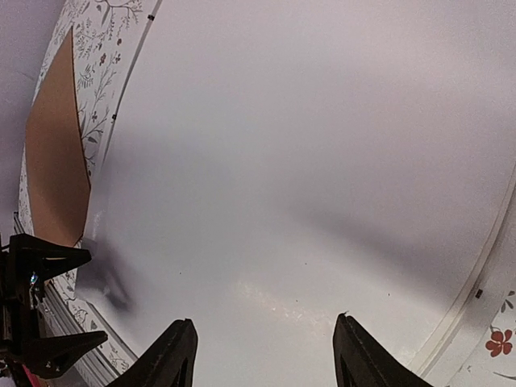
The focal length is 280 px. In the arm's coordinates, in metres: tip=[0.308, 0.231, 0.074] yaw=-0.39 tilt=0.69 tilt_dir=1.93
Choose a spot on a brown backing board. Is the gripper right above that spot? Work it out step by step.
Brown backing board: pixel (58, 181)
Spot straight below the gripper: (318, 286)
Offset right in the picture: about -0.387 m
Offset up in the picture: about 0.087 m
Picture right, in the arm's axes = (cos(yaw), sin(yaw)) = (cos(-0.39), sin(-0.39)) = (0.925, -0.380)
Picture up, in the arm's axes = (-sin(yaw), cos(yaw)) = (0.380, 0.925)
Move = offset right * picture right + offset up * picture up = -0.387 * (0.925, -0.380) + 0.087 * (0.380, 0.925) = (-0.325, 0.228) m
New position = tip + move = (0.308, 0.231) + (-0.325, 0.228) = (-0.017, 0.459) m
Length of the move = sqrt((-0.325)^2 + 0.228^2) = 0.397 m
Lined up (within 0.02 m)? 0.397 >= 0.02, so no
